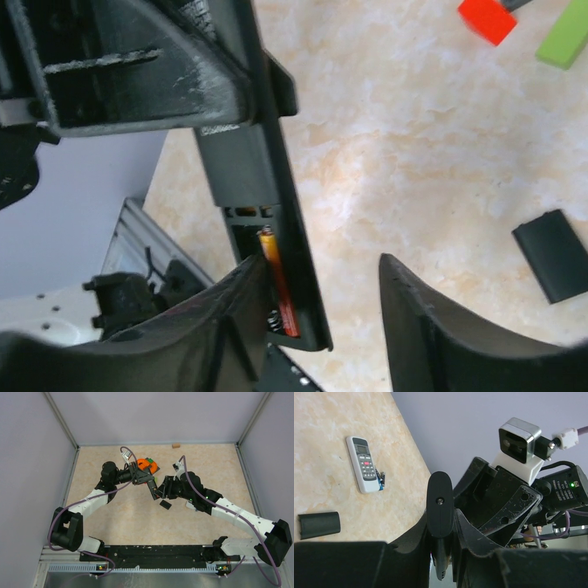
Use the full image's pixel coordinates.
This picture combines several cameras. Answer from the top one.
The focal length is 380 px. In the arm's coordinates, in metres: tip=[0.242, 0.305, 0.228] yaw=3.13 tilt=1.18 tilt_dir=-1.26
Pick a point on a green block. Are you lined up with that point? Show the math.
Green block: at (573, 30)
Spot straight below the gripper: (322, 260)
Error right in the image ≈ 0.089 m
Error up in the image ≈ 0.179 m
Image right, in the arm's axes = (cos(yaw), sin(yaw)) = (cos(3.13), sin(3.13)) = (-1.000, 0.012)
Image up, in the arm's axes = (-sin(yaw), cos(yaw)) = (-0.012, -1.000)
Move = error right × image right + error up × image up = 0.089 × (-1.000, 0.012) + 0.179 × (-0.012, -1.000) = (-0.091, -0.178) m
Goal = tip + move = (0.242, 0.305) + (-0.091, -0.178) = (0.151, 0.127) m
Length of the move = √((-0.091)² + (-0.178)²) = 0.200 m
Lined up (within 0.02 m)? 0.200 ≥ 0.02, so no
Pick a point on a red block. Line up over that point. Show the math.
Red block: at (487, 16)
Spot straight below the gripper: (322, 260)
Error right in the image ≈ 0.031 m
Error up in the image ≈ 0.213 m
Image right, in the arm's axes = (cos(yaw), sin(yaw)) = (cos(3.13), sin(3.13)) = (-1.000, 0.012)
Image up, in the arm's axes = (-sin(yaw), cos(yaw)) = (-0.012, -1.000)
Move = error right × image right + error up × image up = 0.031 × (-1.000, 0.012) + 0.213 × (-0.012, -1.000) = (-0.034, -0.213) m
Goal = tip + move = (0.242, 0.305) + (-0.034, -0.213) = (0.208, 0.092) m
Length of the move = √((-0.034)² + (-0.213)²) = 0.216 m
Lined up before moving (within 0.02 m)? 0.216 ≥ 0.02, so no
